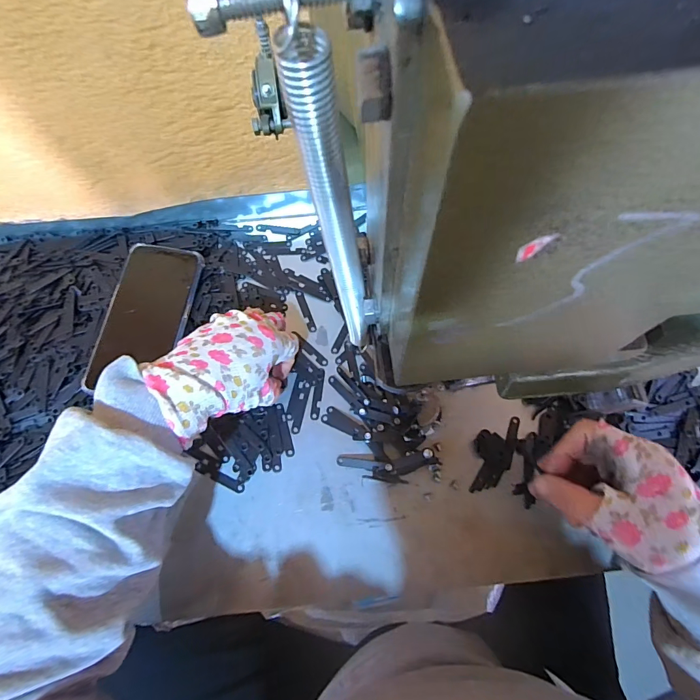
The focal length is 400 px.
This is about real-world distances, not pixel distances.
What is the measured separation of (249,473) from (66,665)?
0.569 ft

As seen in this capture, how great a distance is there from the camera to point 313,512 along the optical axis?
0.360 meters

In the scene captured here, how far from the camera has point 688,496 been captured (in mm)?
244

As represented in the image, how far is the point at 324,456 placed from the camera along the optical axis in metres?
0.374

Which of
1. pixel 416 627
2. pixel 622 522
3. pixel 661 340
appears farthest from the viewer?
pixel 416 627

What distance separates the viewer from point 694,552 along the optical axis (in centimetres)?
23.1

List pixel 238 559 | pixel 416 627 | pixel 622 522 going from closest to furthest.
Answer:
pixel 622 522 → pixel 238 559 → pixel 416 627

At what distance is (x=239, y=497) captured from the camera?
364mm

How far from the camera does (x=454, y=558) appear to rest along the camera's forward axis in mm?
345

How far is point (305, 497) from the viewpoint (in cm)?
36.5

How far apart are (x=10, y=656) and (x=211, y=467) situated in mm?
182

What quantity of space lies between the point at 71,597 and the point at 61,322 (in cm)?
28.6

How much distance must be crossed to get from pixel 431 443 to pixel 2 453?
0.398m

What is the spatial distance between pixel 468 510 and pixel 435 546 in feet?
0.139

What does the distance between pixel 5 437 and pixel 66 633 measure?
0.247 metres

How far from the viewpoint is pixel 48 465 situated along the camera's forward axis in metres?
0.232

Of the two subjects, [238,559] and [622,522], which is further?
[238,559]

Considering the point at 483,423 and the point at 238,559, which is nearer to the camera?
the point at 238,559

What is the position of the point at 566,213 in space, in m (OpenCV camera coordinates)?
(0.037, -0.023, 0.069)

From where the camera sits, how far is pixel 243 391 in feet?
1.037

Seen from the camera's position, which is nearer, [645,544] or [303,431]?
[645,544]

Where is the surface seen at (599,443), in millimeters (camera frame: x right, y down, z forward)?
(169, 63, 272)

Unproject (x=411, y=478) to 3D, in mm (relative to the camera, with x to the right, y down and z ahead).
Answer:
(56, 116, 364)
